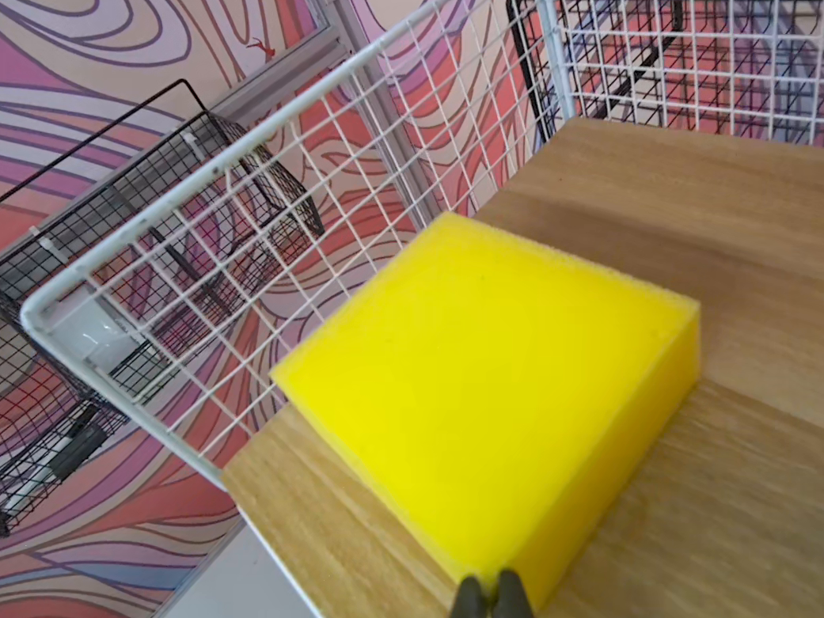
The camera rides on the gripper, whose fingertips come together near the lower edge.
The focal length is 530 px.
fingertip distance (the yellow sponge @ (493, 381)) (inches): 1.6
